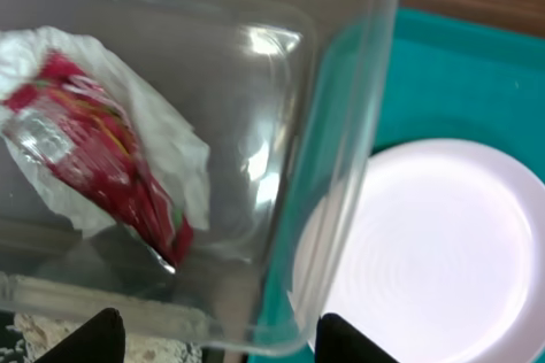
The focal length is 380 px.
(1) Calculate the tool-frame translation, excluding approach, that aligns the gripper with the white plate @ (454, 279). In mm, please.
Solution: right 170 and down 101
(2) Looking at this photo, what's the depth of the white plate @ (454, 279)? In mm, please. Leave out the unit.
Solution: 269
